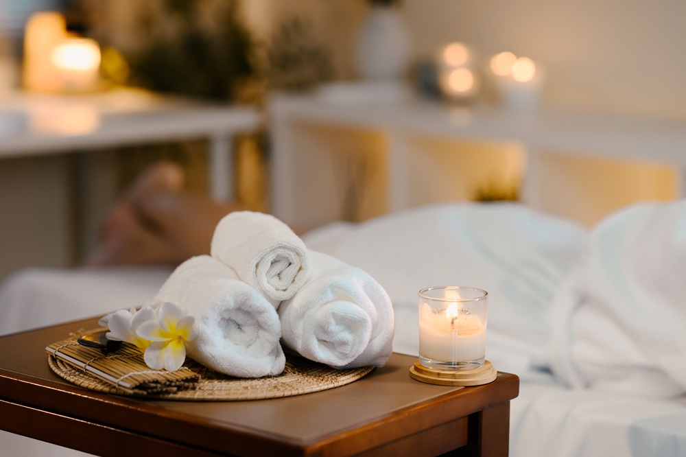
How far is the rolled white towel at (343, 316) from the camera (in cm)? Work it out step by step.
Endpoints: (334, 258), (335, 368)
Real size ≈ 12.4 cm
Size in pixels = √((335 − 334)² + (368 − 258)²) = 110 px
Focal length ≈ 1620 px
Depth = focal length × real size / size in pixels = 1620 × 12.4 / 110 = 182.6 cm
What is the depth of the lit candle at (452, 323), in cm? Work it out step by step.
Endpoints: (452, 286), (453, 370)
Real size ≈ 9.2 cm
Size in pixels = √((453 − 452)² + (370 − 286)²) = 84 px
Depth = focal length × real size / size in pixels = 1620 × 9.2 / 84 = 177.4 cm
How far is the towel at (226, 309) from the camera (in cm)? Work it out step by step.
Endpoints: (169, 277), (282, 371)
Real size ≈ 16.3 cm
Size in pixels = √((282 − 169)² + (371 − 277)²) = 147 px
Depth = focal length × real size / size in pixels = 1620 × 16.3 / 147 = 179.6 cm
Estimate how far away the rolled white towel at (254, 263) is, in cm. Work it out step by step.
Endpoints: (221, 219), (303, 284)
Real size ≈ 11.7 cm
Size in pixels = √((303 − 221)² + (284 − 219)²) = 105 px
Depth = focal length × real size / size in pixels = 1620 × 11.7 / 105 = 180.5 cm
